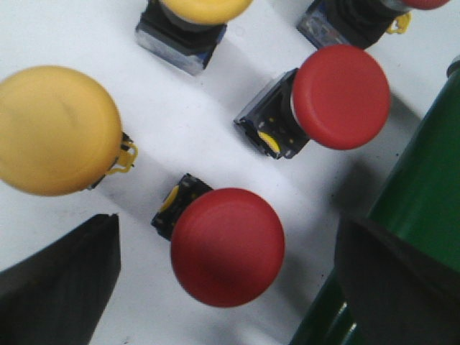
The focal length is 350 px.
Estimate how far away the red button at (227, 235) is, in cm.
11.3
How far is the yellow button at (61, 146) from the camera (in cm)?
10.2
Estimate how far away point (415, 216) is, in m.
0.14
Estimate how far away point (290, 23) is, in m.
0.20
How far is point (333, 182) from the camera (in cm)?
21.0
